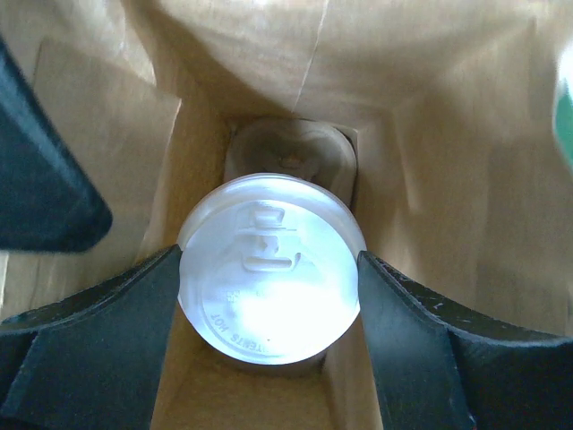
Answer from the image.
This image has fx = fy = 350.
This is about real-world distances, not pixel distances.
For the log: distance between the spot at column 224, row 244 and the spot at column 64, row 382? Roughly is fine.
3 inches.
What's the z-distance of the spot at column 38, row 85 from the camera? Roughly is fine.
3 inches.
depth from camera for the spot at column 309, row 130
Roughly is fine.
10 inches.
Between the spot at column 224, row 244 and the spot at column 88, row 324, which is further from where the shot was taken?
The spot at column 224, row 244.
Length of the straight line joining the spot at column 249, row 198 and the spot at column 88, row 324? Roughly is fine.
3 inches.
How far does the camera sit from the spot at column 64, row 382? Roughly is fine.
3 inches.
